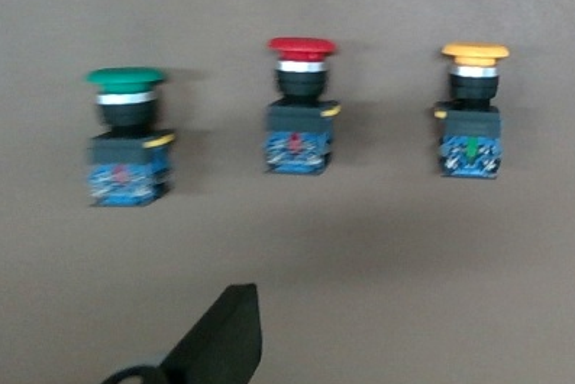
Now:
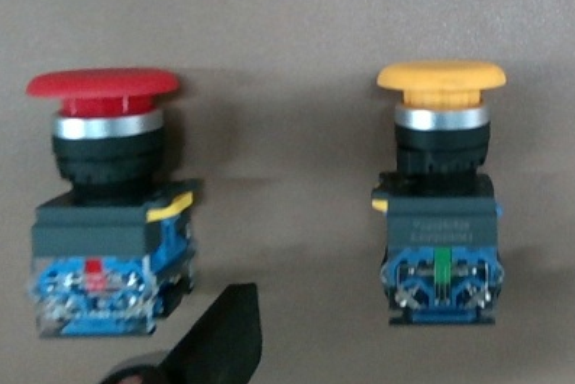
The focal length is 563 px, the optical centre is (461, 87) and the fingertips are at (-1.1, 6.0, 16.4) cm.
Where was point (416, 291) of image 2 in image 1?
[456, 160]
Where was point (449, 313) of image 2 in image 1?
[473, 172]
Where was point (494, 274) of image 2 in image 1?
[497, 152]
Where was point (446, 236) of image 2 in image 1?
[475, 131]
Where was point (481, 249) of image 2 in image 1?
[491, 140]
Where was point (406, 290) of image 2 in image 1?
[451, 159]
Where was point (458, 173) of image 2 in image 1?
[482, 99]
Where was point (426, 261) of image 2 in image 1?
[463, 144]
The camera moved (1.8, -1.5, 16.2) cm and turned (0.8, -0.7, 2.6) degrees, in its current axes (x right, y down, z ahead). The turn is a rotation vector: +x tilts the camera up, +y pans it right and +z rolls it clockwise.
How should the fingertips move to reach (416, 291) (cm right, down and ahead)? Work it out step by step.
In image 1: (456, 160)
Lens distortion: small
Without the rotation = (456, 160) rotated by (-0.8, 0.7, -2.6) degrees = (466, 168)
Shift in y = 168 - 291 = -123 px
Pixels from centre = 168 - 87 = 81 px
Depth = (focal length * move down - pixels from centre * move ahead) / shift = (563 * (-1.5) - 81 * 16.2) / (-123) = (-844.5 - 1312.2) / (-123) = -2156.7 / (-123) = 17.5 cm
Right of the camera = (x - centre x) * depth / focal length = (416 - 461) * 17.5 / 563 = -1.4 cm
Down from the camera = (y - centre y) * depth / focal length = (291 - 87) * 17.5 / 563 = 6.3 cm
Offset = (right, down, depth) - fingertips = (-1.4, 6.3, 17.5) - (-1.1, 6.0, 16.4) = (-0.3, 0.3, 1.1) cm
Between the fingers? maybe
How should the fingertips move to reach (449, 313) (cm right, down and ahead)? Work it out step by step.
In image 1: (473, 172)
Lens distortion: small
Without the rotation = (473, 172) rotated by (-0.8, 0.7, -2.6) degrees = (484, 179)
Shift in y = 179 - 313 = -134 px
Pixels from centre = 179 - 87 = 92 px
Depth = (focal length * move down - pixels from centre * move ahead) / shift = (563 * (-1.5) - 92 * 16.2) / (-134) = (-844.5 - 1490.4) / (-134) = -2334.9 / (-134) = 17.4 cm
Right of the camera = (x - centre x) * depth / focal length = (449 - 461) * 17.4 / 563 = -0.4 cm
Down from the camera = (y - centre y) * depth / focal length = (313 - 87) * 17.4 / 563 = 7.0 cm
Offset = (right, down, depth) - fingertips = (-0.4, 7.0, 17.4) - (-1.1, 6.0, 16.4) = (0.7, 1.0, 1.0) cm
Between the fingers? maybe
